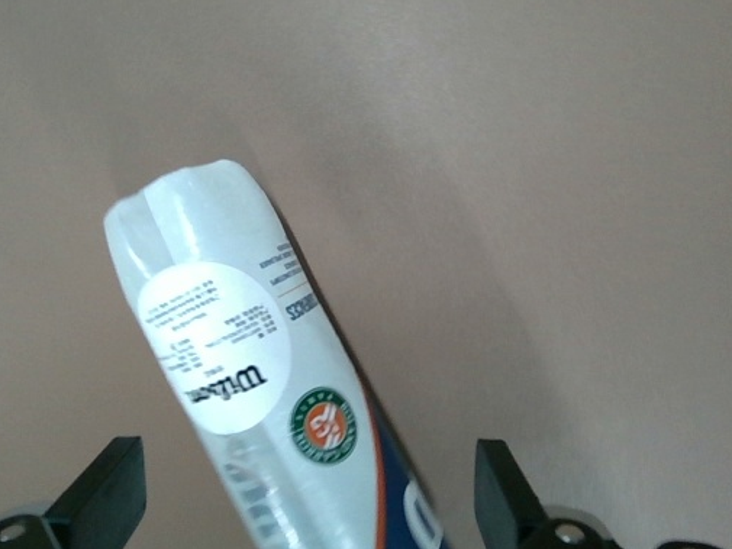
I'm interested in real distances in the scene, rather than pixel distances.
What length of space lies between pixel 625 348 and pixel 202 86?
24.2cm

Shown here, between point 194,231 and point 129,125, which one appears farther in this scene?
point 129,125

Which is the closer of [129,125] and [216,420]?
[216,420]

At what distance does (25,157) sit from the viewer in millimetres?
289

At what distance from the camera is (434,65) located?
0.867 ft

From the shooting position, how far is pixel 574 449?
0.914 ft

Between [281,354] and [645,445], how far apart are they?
0.600ft

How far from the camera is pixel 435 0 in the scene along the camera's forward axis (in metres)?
0.261

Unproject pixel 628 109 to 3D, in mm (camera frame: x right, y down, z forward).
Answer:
(120, -76, 258)

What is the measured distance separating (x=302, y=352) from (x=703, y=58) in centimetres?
22.0

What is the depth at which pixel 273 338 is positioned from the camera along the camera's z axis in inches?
8.66

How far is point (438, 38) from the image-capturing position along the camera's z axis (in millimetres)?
263

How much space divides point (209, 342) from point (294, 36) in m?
0.154

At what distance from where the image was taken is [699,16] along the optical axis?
0.251m

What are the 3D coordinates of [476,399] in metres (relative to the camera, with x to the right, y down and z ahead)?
(0.054, 0.061, 0.280)

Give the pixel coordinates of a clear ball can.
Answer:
(270, 397)

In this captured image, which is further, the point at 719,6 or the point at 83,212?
the point at 83,212

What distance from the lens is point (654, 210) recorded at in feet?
0.860
